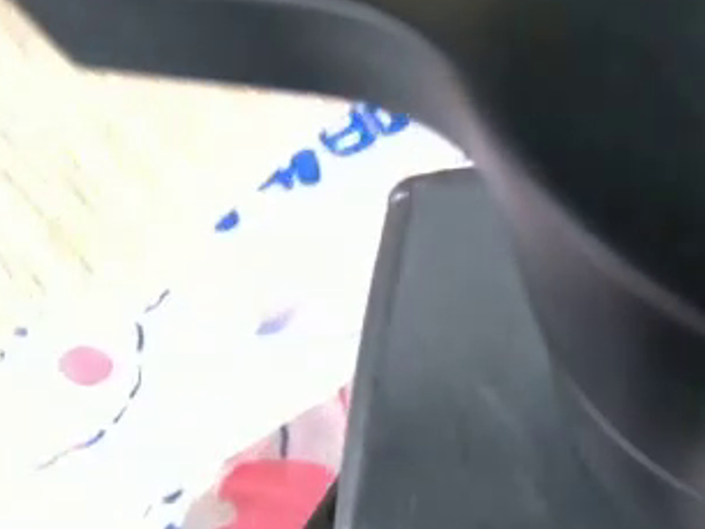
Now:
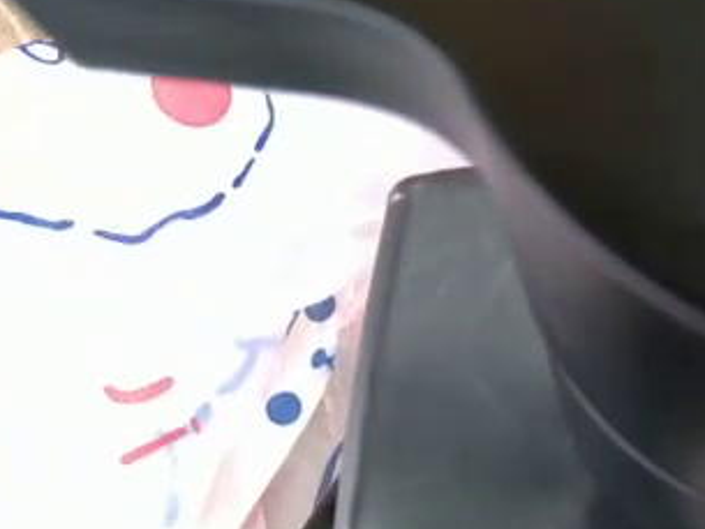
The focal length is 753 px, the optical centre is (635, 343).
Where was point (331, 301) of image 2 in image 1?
[184, 490]
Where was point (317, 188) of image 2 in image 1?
[174, 414]
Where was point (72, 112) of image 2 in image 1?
[7, 395]
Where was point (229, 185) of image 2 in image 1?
[112, 423]
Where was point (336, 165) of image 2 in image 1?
[188, 397]
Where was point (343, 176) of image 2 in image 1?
[193, 403]
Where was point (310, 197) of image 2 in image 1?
[169, 421]
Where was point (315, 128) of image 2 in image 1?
[174, 377]
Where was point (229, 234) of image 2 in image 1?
[109, 454]
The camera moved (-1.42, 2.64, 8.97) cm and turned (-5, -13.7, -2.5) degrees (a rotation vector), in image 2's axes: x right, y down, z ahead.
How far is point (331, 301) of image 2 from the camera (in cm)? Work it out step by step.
In image 1: (184, 490)
Lens distortion: small
Corrected for the turn = (184, 490) rotated by (5, 13.7, 2.5) degrees = (401, 397)
Shift in y = 397 - 301 = 96 px
Pixels from centre = 397 - 343 = 54 px
Depth = (focal length * move down - pixels from centre * move ahead) / shift = (753 * 2.64 - 54 * 8.97) / 96 = (1987.92 - 484.38) / 96 = 1503.54 / 96 = 15.7 cm
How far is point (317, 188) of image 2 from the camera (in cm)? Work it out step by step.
In image 1: (174, 414)
Lens distortion: small
Corrected for the turn = (174, 414) rotated by (5, 13.7, 2.5) degrees = (394, 330)
Shift in y = 330 - 188 = 142 px
Pixels from centre = 330 - 343 = -13 px
Depth = (focal length * move down - pixels from centre * move ahead) / shift = (753 * 2.64 - (-13) * 8.97) / 142 = (1987.92 - (-116.61)) / 142 = 2104.53 / 142 = 14.8 cm
